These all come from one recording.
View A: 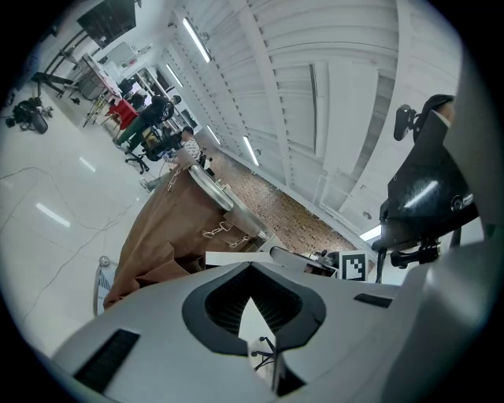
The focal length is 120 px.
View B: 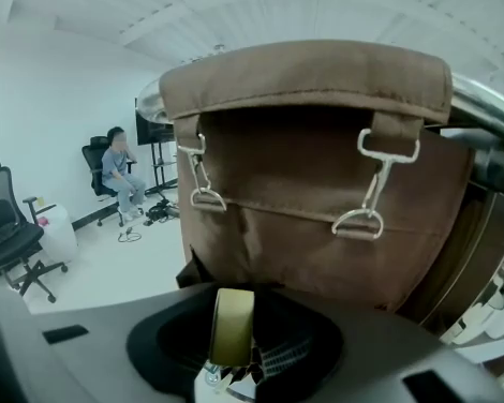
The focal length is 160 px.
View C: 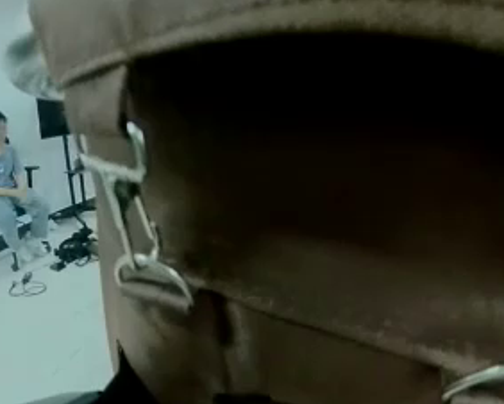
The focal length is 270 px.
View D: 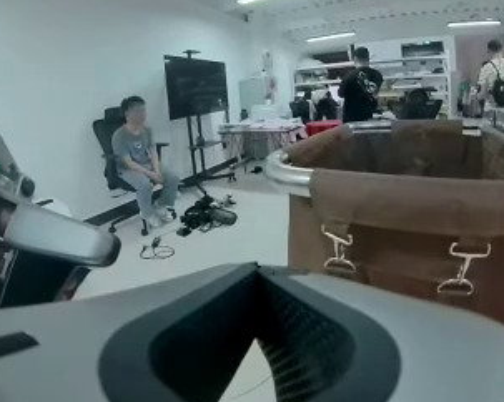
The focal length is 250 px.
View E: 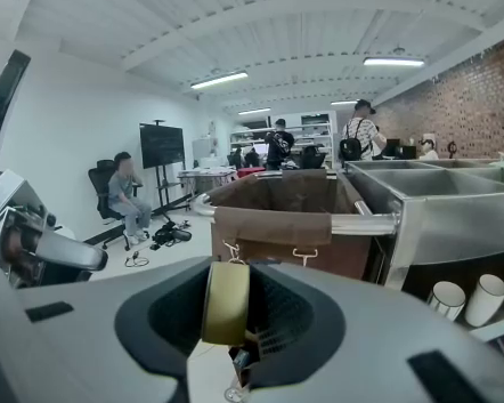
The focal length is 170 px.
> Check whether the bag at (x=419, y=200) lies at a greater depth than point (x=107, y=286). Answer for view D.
No.
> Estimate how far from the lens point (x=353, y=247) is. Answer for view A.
234 centimeters.
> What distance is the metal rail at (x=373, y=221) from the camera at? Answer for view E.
19 centimeters.
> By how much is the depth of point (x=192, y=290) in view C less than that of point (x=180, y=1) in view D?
259 centimeters.
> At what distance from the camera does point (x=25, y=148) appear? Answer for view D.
181 centimeters.
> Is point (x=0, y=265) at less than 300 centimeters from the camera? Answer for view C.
Yes.
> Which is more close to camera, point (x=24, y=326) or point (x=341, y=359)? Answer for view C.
Point (x=341, y=359).
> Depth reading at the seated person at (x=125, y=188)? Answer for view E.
203 centimeters.
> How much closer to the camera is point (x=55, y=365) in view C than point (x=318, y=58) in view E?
172 centimeters.
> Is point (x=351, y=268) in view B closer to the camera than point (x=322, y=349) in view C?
No.
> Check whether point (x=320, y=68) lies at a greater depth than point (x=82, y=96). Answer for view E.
Yes.
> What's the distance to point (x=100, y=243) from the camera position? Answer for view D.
17 centimeters.
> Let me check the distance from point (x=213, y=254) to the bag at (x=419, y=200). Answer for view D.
202 centimeters.
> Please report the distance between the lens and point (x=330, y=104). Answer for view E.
431 centimeters.
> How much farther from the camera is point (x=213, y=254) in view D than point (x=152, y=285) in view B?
99 centimeters.
